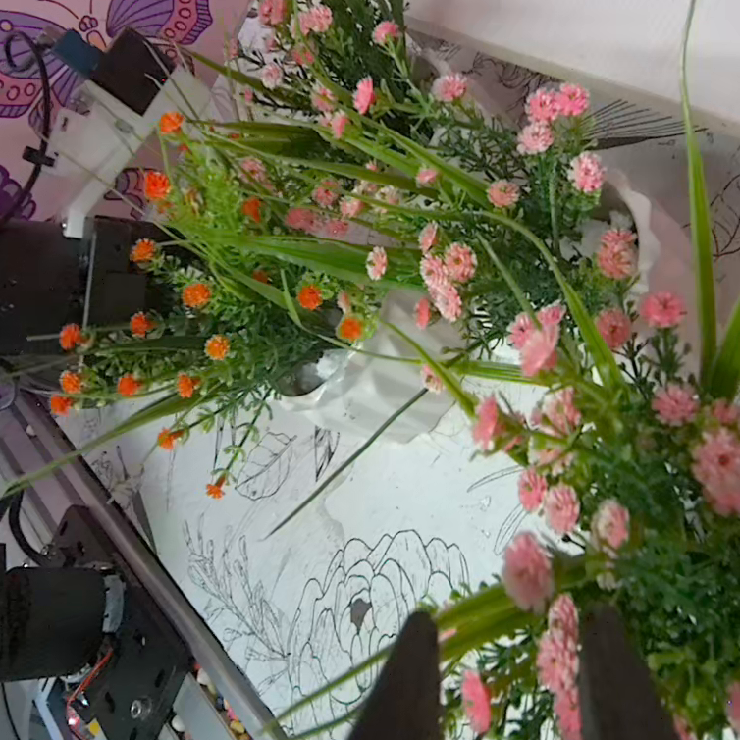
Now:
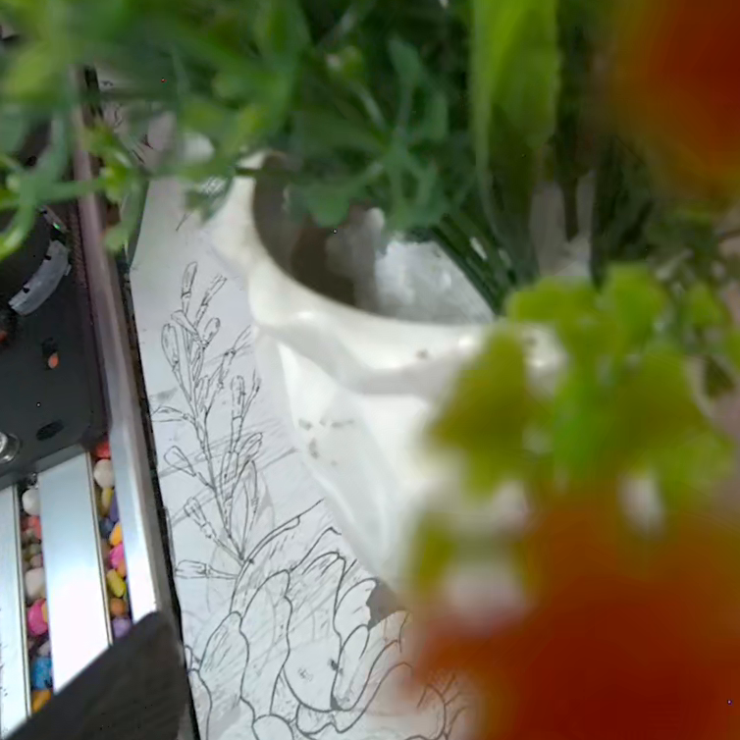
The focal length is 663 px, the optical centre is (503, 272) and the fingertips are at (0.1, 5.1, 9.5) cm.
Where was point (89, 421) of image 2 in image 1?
[177, 656]
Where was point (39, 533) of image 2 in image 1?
[190, 736]
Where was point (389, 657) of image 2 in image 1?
[374, 638]
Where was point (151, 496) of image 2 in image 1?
[230, 667]
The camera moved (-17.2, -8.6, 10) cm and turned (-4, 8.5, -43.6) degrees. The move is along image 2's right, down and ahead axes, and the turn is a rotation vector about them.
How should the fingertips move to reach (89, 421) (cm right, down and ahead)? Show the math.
Same point in image 1: (177, 656)
Lens distortion: small, but non-square pixels can throw off triangulation
Depth ~ 28.0 cm
Right of the camera ~ -17.5 cm
Down from the camera ~ 5.9 cm
From the fingertips = (right, down, depth) - fingertips = (-17.5, 5.9, 28.0) - (0.1, 5.1, 9.5) = (-17.6, 0.8, 18.5) cm
Between the fingers? no
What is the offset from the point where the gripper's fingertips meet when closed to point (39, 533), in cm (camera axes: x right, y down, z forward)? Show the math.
Same point in image 1: (190, 736)
Lens distortion: small, but non-square pixels can throw off triangulation
Depth ~ 27.1 cm
Right of the camera ~ -19.0 cm
Down from the camera ~ 10.0 cm
From the fingertips = (right, down, depth) - fingertips = (-19.0, 10.0, 27.1) - (0.1, 5.1, 9.5) = (-19.1, 4.9, 17.6) cm
Between the fingers? no
